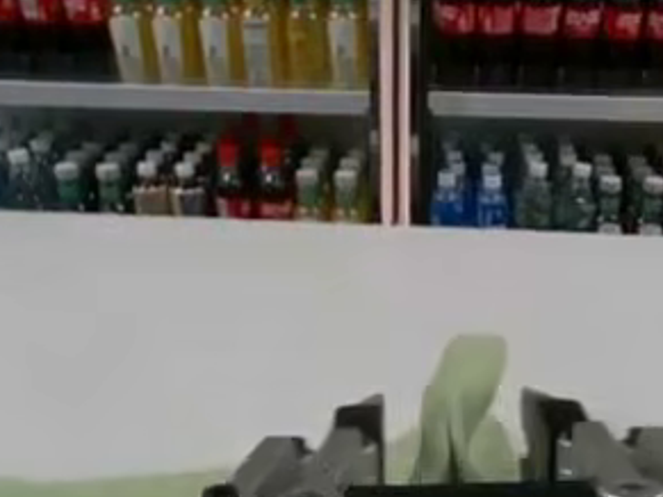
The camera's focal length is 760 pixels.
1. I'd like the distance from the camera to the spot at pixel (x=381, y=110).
The depth is 1.271 meters.
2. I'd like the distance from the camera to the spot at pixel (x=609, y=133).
The depth is 1.520 meters.
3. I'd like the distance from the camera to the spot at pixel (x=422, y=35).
The depth is 1.260 meters.
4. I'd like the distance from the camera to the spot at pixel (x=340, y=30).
The depth is 1.318 meters.
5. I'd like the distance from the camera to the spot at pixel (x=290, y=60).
The depth is 1.367 meters.
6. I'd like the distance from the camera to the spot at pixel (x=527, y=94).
The depth is 1.271 meters.
